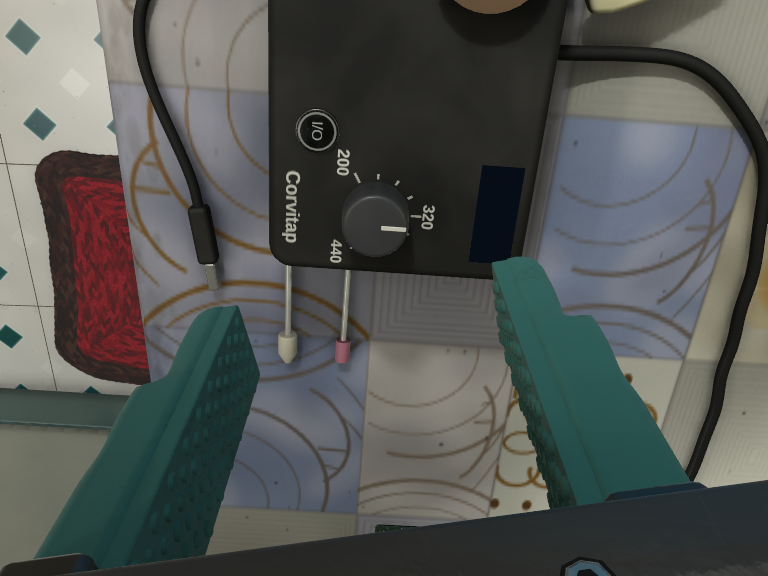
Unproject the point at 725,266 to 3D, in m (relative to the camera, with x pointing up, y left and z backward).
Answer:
(0.009, -0.138, -0.265)

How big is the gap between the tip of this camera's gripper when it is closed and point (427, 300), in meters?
0.122

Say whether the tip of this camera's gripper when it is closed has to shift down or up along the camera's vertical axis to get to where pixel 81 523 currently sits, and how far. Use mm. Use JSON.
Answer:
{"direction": "down", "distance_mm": 26}

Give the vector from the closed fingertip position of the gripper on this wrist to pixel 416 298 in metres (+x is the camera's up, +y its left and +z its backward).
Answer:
(0.003, -0.017, -0.120)

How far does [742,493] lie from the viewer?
61mm

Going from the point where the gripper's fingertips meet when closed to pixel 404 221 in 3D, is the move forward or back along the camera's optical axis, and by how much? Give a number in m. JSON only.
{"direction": "forward", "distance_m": 0.053}

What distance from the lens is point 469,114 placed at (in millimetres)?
203

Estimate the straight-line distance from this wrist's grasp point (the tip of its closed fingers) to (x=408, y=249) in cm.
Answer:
7.5

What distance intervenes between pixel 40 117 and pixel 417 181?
922mm

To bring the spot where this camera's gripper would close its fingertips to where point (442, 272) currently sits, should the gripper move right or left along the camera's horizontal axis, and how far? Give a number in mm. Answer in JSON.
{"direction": "right", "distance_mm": 23}

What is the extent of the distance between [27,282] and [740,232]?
1.085 m

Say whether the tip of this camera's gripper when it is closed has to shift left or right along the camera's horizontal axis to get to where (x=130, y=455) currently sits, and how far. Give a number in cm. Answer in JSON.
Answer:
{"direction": "left", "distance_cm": 3.7}

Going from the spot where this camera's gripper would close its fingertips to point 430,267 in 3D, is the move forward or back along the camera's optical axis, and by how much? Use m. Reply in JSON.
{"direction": "forward", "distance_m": 0.074}

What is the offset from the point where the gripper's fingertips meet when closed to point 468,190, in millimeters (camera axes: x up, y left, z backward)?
(39, -31, -62)

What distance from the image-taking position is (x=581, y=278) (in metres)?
0.268

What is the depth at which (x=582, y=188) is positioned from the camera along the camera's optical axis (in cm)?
25.1

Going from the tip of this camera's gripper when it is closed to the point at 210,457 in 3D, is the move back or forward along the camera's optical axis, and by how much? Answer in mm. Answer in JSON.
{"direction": "back", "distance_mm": 33}

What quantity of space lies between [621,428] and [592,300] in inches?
7.54

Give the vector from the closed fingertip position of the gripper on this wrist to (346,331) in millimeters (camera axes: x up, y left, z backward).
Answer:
(-11, 13, -123)

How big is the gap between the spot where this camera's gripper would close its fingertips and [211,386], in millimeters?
43
